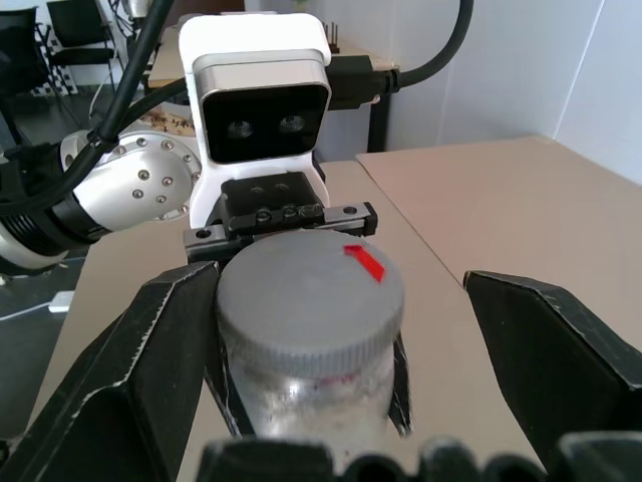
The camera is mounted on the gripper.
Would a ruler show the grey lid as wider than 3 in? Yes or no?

no

